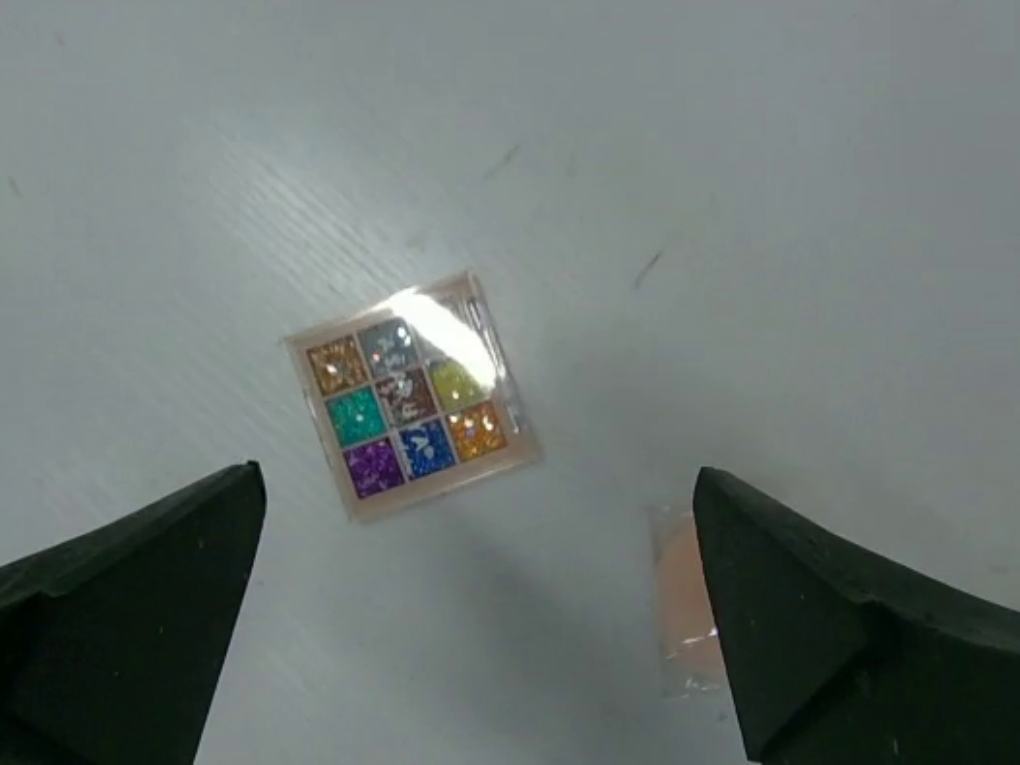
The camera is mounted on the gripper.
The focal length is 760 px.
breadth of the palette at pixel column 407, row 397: 71 mm
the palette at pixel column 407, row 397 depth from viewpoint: 274 mm
